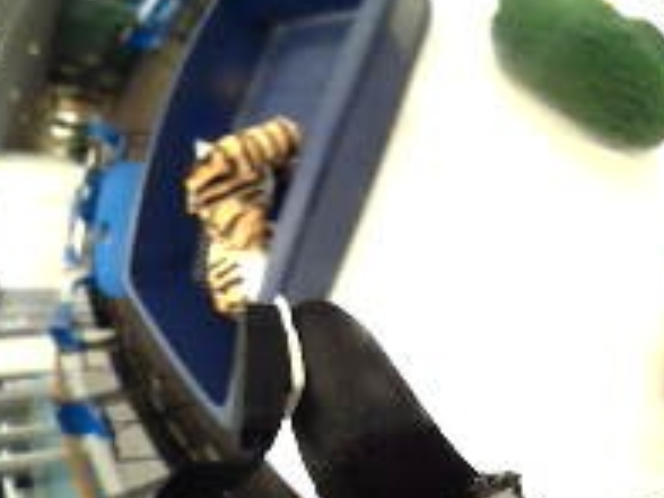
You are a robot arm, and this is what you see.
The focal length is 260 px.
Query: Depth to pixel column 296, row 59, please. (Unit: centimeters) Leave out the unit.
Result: 25.6
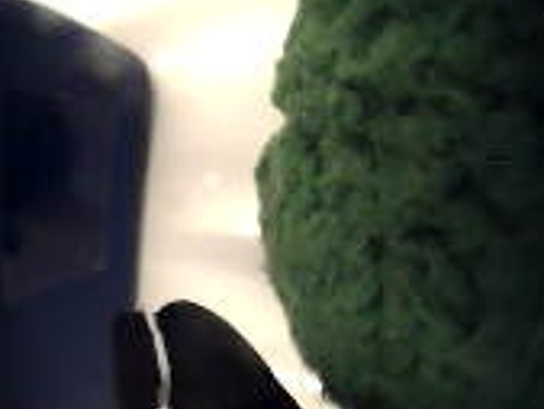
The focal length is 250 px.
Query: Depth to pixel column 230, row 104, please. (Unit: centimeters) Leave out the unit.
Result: 11.5
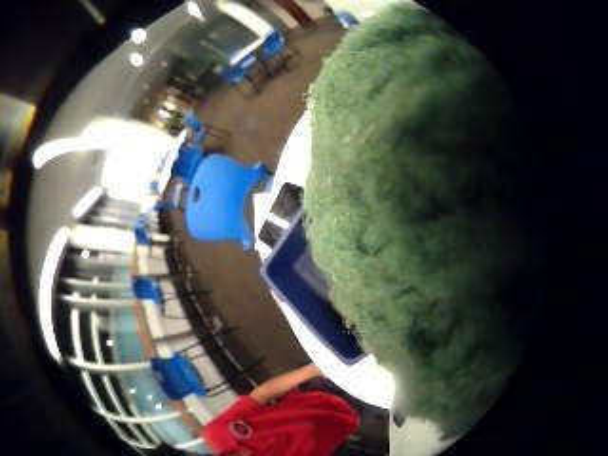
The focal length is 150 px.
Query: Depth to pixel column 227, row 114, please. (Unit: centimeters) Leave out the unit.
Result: 227.7
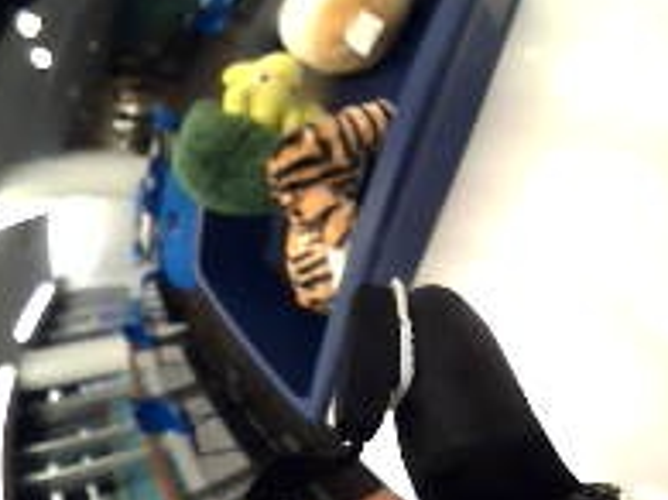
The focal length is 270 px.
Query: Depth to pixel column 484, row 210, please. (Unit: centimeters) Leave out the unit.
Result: 17.3
